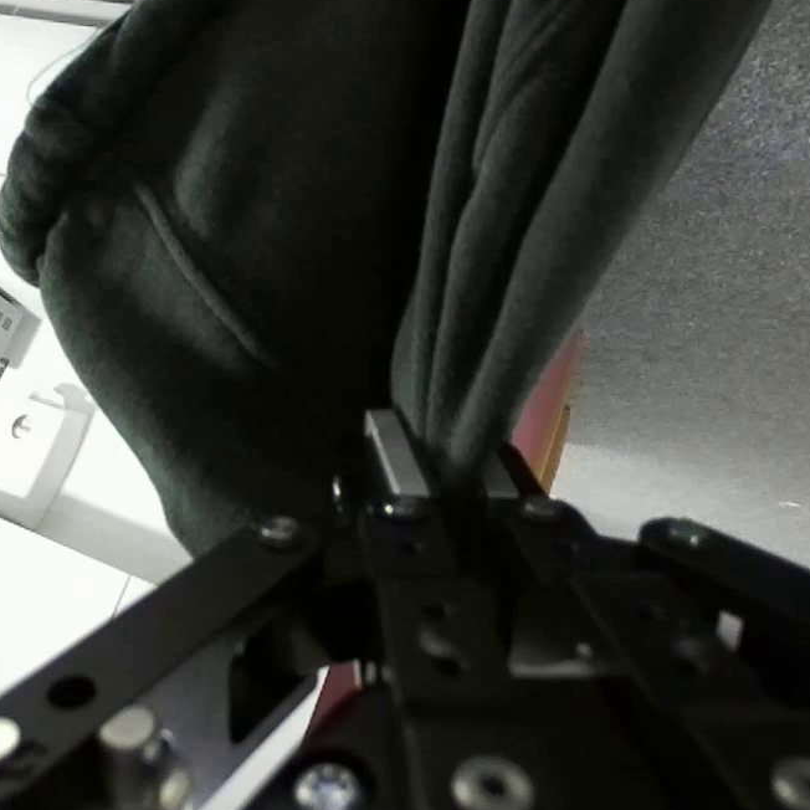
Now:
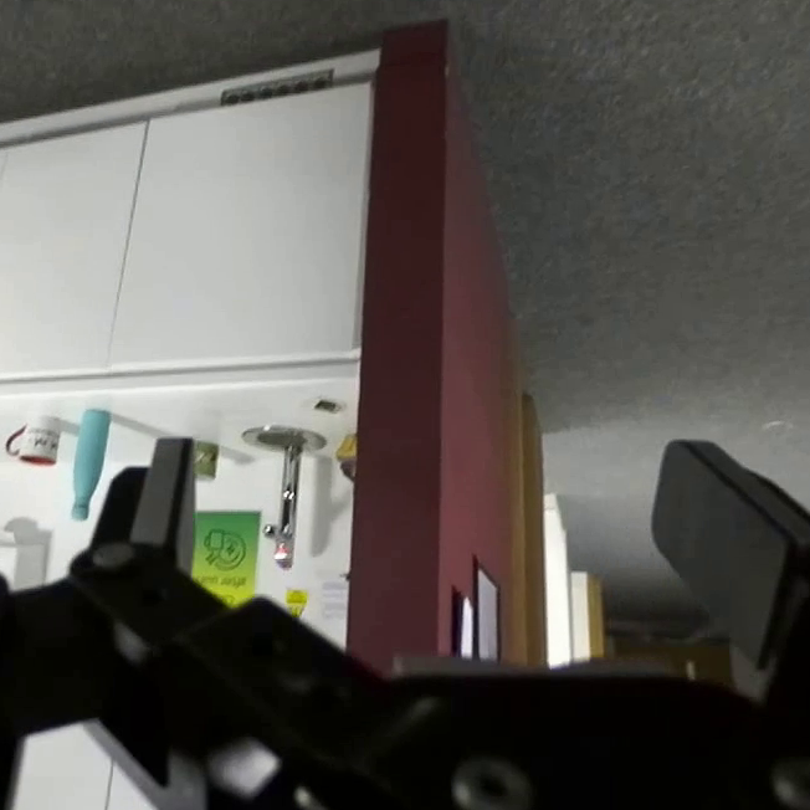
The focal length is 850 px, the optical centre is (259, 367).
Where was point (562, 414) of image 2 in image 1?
[592, 431]
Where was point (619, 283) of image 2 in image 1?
[694, 337]
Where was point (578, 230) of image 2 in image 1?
[675, 277]
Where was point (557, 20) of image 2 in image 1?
[736, 84]
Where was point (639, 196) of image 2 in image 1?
[747, 267]
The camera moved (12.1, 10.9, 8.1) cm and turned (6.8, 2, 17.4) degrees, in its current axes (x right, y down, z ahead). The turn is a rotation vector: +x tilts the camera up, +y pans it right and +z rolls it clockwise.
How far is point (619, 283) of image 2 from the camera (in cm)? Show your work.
Match in image 1: (694, 337)
Lens distortion: small
Corrected for the turn = (694, 337) rotated by (-6.8, -2, -17.4) degrees = (642, 314)
Parallax in y = 314 − 283 = 31 px
Pixels from centre = 314 − 367 = -53 px
Depth = (focal length × move down − pixels from centre × move ahead) / parallax = (850 × 10.9 − (-53) × 8.1) / 31 = (9265 − (-429.3)) / 31 = 9694.3 / 31 = 312.7 cm
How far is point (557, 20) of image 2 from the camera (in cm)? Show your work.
Match in image 1: (736, 84)
Lens distortion: small
Corrected for the turn = (736, 84) rotated by (-6.8, -2, -17.4) degrees = (595, 78)
Parallax in y = 78 − 20 = 58 px
Pixels from centre = 78 − 367 = -289 px
Depth = (focal length × move down − pixels from centre × move ahead) / parallax = (850 × 10.9 − (-289) × 8.1) / 58 = (9265 − (-2340.9)) / 58 = 11605.9 / 58 = 200.1 cm
